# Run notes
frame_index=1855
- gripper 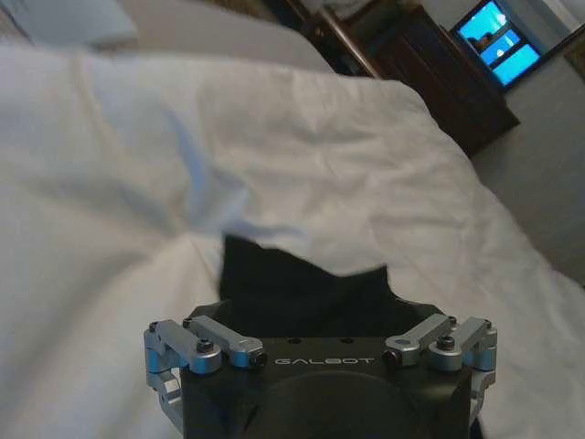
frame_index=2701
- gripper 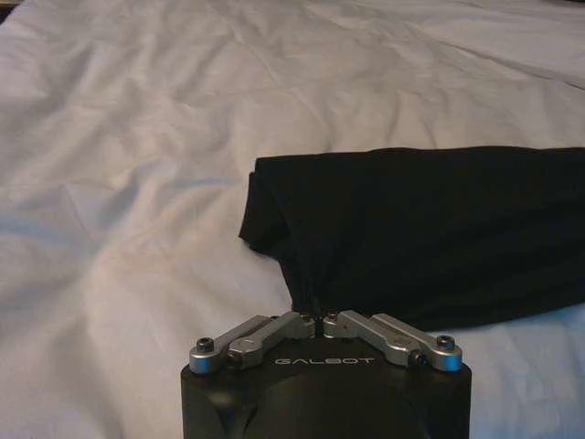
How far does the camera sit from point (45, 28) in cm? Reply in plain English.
Looking through the camera, point (45, 28) is about 66.4 centimeters away.
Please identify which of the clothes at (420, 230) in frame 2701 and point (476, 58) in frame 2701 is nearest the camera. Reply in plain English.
Of the clothes at (420, 230) in frame 2701 and point (476, 58) in frame 2701, the shallower in depth is the clothes at (420, 230) in frame 2701.
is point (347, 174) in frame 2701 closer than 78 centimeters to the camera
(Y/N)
Y
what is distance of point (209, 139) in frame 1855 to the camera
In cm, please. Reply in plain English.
Along the camera's viewing axis, point (209, 139) in frame 1855 is 33.4 centimeters out.
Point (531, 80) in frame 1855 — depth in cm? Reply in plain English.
The distance from the camera to point (531, 80) in frame 1855 is 281.2 centimeters.
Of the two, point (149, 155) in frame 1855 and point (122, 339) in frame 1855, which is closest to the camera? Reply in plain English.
Checking point (149, 155) in frame 1855 against point (122, 339) in frame 1855, the one with less depth is point (122, 339) in frame 1855.
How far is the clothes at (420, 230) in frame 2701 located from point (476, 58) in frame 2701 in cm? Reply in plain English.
The estimated distance from point (476, 58) in frame 2701 to the clothes at (420, 230) in frame 2701 is 88.2 centimeters.
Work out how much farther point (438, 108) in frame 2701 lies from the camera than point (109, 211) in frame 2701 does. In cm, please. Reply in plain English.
The depth gap between point (109, 211) in frame 2701 and the farther point (438, 108) in frame 2701 is 27.8 centimeters.
